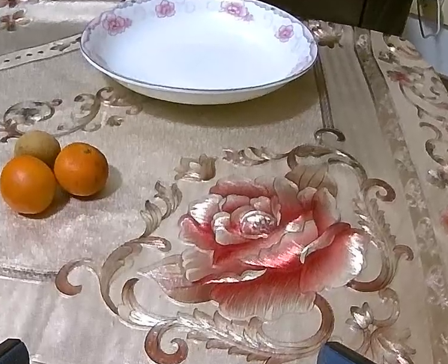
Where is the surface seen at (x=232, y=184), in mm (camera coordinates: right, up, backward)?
(5, -1, -256)

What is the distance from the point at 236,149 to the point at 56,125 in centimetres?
12.2

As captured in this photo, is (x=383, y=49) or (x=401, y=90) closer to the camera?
(x=401, y=90)

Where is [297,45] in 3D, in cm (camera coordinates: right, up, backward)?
(6.0, 11.0, -34.4)

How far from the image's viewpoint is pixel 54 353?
0.562ft

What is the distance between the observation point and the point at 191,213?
238 mm

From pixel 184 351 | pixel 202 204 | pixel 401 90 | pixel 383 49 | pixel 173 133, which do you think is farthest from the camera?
pixel 383 49

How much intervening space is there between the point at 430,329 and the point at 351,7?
1.087ft

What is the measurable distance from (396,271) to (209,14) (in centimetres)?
28.2

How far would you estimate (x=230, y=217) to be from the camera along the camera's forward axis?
0.778ft

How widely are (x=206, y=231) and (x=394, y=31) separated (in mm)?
325

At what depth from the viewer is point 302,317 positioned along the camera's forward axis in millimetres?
196

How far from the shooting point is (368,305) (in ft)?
0.661

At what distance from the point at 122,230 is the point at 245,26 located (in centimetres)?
23.8

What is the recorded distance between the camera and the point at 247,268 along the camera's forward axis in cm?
21.4

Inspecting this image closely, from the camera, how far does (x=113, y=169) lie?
0.259 metres

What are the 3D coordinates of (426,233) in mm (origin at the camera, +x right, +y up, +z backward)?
(119, -27, -239)

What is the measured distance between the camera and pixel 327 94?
338 millimetres

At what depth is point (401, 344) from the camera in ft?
0.611

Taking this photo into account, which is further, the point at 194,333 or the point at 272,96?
the point at 272,96

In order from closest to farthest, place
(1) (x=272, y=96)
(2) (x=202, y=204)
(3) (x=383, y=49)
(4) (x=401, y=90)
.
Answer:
(2) (x=202, y=204) < (1) (x=272, y=96) < (4) (x=401, y=90) < (3) (x=383, y=49)

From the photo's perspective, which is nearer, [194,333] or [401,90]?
[194,333]

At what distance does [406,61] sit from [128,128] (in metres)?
0.283
